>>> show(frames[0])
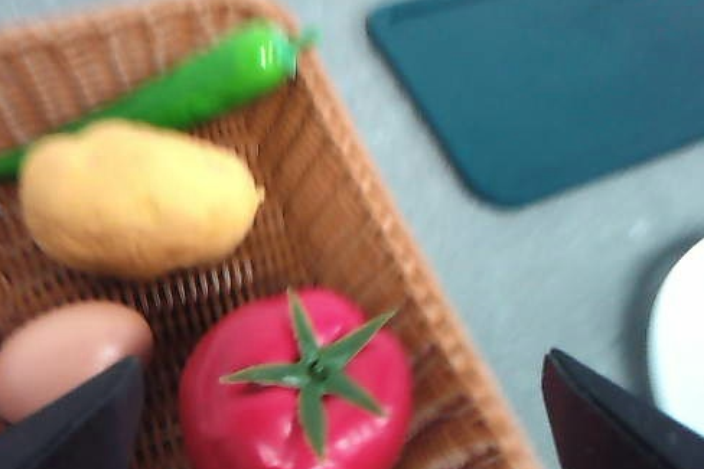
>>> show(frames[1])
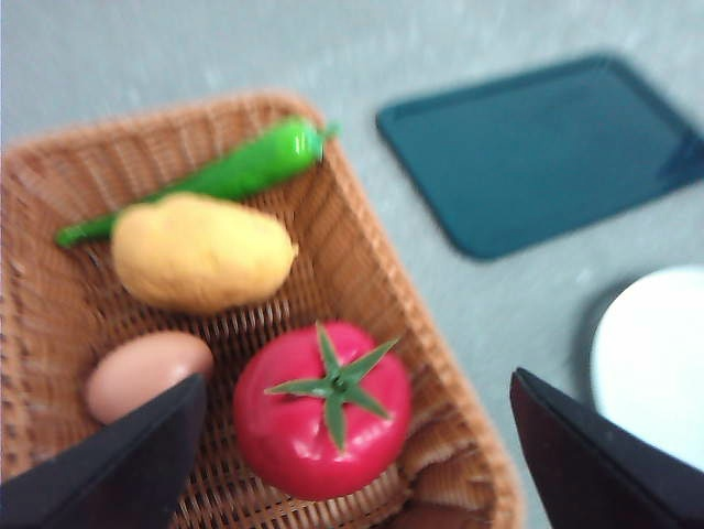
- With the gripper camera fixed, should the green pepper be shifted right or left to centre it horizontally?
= right
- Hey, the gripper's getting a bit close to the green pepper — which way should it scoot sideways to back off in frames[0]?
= right
